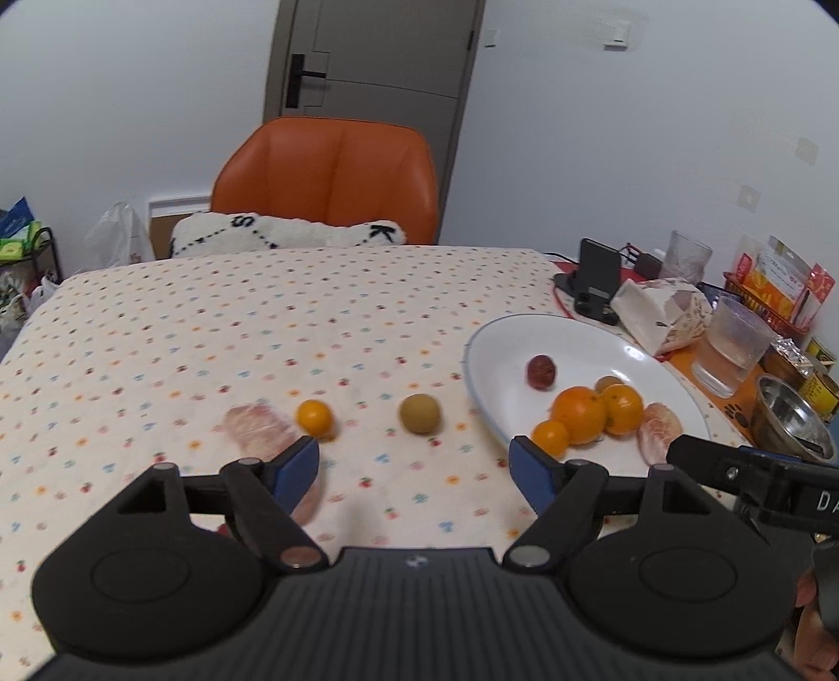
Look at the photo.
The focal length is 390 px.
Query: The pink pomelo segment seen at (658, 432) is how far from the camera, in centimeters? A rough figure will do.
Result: The depth is 24 cm.
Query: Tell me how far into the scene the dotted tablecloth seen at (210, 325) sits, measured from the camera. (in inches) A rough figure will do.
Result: Somewhere near 12 in.
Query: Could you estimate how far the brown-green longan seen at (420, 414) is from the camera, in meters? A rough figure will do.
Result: About 0.24 m from the camera.
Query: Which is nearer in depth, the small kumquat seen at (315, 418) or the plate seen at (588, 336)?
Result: The small kumquat.
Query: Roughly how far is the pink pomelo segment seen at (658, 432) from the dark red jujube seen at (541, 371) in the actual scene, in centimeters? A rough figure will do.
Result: That's roughly 11 cm.
